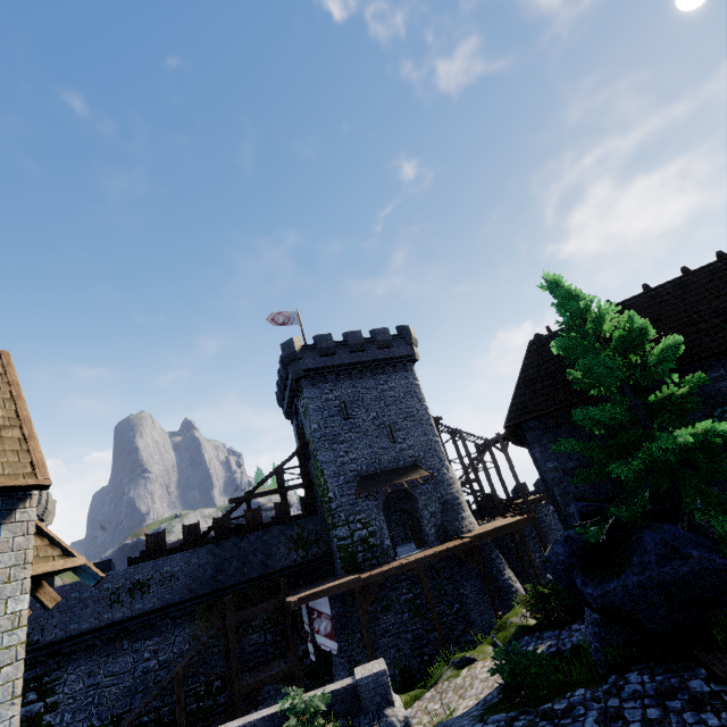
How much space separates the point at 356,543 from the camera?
78.5 ft

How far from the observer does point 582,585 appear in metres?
8.64

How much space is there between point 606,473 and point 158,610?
2429 centimetres

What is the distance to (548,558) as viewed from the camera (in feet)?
57.7

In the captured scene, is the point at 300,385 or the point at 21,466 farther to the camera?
the point at 300,385

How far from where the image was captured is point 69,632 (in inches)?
762

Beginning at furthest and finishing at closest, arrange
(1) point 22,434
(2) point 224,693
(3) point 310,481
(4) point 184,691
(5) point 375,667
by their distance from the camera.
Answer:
(3) point 310,481 → (2) point 224,693 → (4) point 184,691 → (5) point 375,667 → (1) point 22,434

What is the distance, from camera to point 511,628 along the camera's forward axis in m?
16.1

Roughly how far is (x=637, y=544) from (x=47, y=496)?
34002mm

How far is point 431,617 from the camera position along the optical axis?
73.3 ft

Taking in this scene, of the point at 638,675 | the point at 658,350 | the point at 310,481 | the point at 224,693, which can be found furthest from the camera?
the point at 310,481

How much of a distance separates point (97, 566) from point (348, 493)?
17241 millimetres

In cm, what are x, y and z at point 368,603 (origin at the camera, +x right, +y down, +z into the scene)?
(28, 1332, 2016)

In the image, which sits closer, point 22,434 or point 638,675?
point 22,434

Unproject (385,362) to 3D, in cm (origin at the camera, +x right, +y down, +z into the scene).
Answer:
(185, -5, 3034)

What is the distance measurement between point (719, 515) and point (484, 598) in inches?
805

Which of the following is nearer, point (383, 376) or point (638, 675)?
point (638, 675)

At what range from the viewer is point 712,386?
11031 mm

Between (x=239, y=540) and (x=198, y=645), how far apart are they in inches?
227

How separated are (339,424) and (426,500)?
27.6 feet

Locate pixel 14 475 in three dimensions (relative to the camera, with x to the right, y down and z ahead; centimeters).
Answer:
(-493, 158, 513)

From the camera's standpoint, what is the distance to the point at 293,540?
24828 millimetres

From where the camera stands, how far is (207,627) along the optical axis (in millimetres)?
21641
